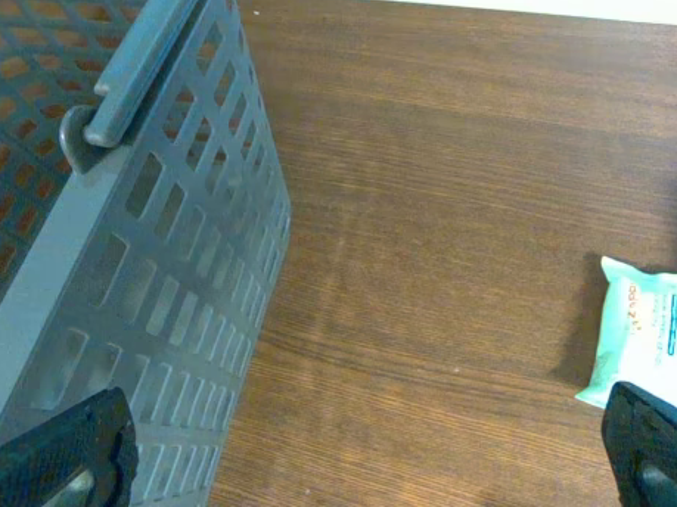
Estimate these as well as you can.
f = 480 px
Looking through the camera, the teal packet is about 0.338 meters away.
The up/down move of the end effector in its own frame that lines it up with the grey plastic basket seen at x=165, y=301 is 0.048 meters down.
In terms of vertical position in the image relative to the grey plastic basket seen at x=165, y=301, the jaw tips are further down.
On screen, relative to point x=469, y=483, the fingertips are higher.
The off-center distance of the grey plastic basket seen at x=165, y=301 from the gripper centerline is 0.093 meters to the left.
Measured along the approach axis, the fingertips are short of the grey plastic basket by 0.113 meters.
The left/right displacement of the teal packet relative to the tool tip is 0.205 meters to the right.
